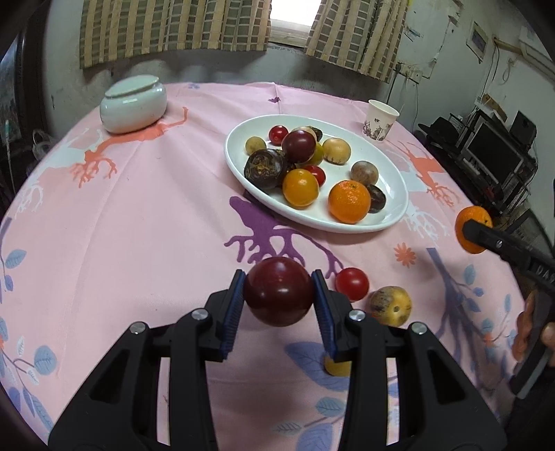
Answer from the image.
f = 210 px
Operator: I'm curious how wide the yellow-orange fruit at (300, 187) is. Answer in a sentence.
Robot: A grasp on the yellow-orange fruit at (300, 187) requires a jaw opening of about 3.7 cm.
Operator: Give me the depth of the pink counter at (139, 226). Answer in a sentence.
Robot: The pink counter lies at roughly 17.8 cm from the camera.
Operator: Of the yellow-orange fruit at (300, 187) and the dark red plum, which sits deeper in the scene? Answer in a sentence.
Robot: For the yellow-orange fruit at (300, 187) versus the dark red plum, the deeper object is the yellow-orange fruit.
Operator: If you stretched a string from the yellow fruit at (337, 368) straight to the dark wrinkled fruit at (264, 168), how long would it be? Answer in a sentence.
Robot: As the crow flies, the yellow fruit at (337, 368) to the dark wrinkled fruit at (264, 168) is 18.8 cm.
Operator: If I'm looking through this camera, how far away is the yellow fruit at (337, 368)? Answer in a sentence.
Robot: From where the picture was taken, the yellow fruit at (337, 368) is about 12.0 cm away.
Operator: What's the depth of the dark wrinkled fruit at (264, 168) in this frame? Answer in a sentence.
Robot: The camera's distance to the dark wrinkled fruit at (264, 168) comes out to 20.8 cm.
